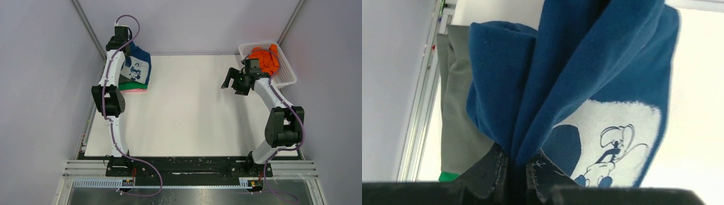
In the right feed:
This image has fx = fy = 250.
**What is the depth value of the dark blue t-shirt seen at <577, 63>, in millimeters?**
Maybe 108 mm.

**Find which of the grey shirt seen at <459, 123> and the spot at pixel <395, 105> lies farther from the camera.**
Farther: the spot at pixel <395, 105>

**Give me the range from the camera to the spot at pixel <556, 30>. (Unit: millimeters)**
It's roughly 108 mm from the lens.

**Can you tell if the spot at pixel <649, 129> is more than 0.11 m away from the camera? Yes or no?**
yes

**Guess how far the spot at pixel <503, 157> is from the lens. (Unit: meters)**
I'd say 0.102 m.

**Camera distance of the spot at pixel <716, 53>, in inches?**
Somewhere near 13.6 in.

